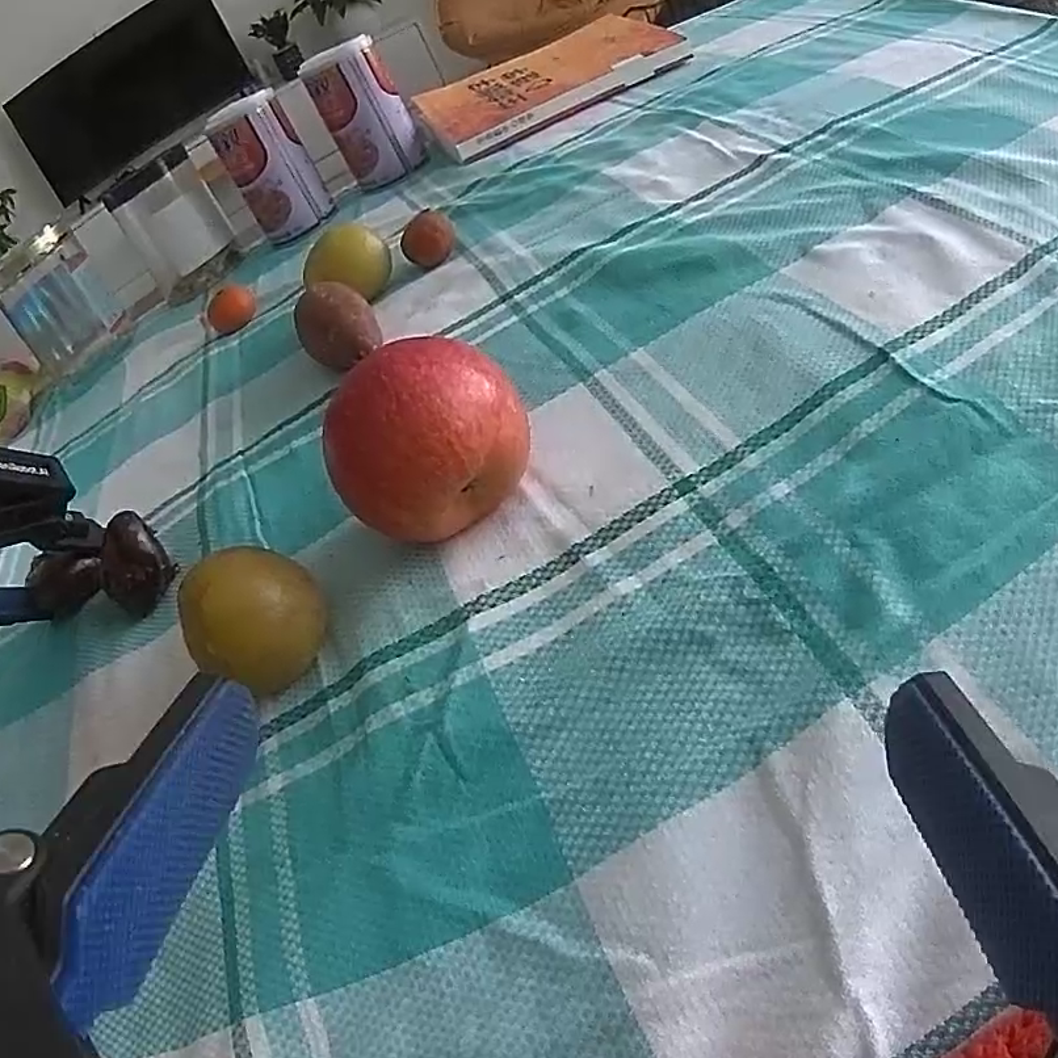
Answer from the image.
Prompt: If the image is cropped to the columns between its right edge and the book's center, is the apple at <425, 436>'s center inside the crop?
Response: no

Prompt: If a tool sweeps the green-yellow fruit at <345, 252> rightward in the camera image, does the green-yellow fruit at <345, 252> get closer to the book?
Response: yes

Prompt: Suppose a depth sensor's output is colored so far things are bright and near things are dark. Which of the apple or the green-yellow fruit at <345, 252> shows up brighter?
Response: the green-yellow fruit

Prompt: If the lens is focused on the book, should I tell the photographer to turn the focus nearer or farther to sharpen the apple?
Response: nearer

